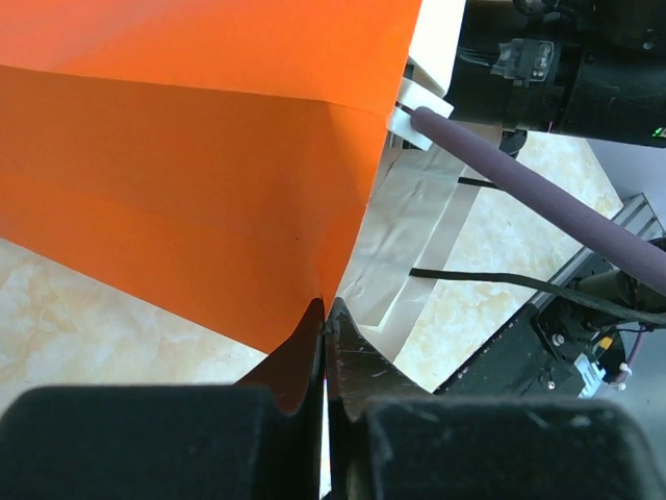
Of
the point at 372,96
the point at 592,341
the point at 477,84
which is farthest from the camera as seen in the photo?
the point at 592,341

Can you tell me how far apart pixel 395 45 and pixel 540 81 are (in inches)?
5.02

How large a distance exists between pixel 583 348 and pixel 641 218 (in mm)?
324

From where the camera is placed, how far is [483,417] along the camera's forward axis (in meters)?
0.032

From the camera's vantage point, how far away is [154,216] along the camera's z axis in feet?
0.492

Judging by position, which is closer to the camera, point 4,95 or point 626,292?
point 4,95

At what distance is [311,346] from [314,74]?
0.060m

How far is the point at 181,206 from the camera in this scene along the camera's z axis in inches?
5.51

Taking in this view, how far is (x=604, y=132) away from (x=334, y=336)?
6.76 inches

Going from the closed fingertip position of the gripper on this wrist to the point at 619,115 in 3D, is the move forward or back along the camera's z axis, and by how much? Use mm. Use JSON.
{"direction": "forward", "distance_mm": 43}

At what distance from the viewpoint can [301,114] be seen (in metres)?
0.099

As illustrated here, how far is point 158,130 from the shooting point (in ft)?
0.400

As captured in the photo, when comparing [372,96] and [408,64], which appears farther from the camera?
[408,64]

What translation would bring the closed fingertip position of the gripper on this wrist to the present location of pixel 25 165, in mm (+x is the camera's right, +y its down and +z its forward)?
(-117, -52, 22)

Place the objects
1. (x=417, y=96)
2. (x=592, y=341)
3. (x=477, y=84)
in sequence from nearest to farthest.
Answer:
(x=417, y=96) < (x=477, y=84) < (x=592, y=341)

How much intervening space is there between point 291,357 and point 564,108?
0.576 ft

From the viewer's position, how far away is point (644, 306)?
463mm

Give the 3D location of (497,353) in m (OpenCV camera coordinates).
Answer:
(0.171, 0.108, 0.469)

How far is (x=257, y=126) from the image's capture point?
0.349 ft

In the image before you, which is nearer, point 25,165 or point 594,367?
point 25,165

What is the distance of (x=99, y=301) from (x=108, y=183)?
0.176 metres

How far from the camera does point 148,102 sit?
117 mm

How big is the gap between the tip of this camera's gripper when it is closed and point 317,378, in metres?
0.062

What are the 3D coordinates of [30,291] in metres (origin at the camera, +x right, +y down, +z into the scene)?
(-0.191, 0.026, 0.278)

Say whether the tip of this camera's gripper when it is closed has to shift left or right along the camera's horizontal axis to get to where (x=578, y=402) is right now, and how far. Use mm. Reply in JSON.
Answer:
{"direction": "right", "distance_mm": 20}

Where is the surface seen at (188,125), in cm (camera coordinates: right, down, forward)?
(-3.7, -3.2, 11.5)

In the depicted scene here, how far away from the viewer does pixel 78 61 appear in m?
0.125
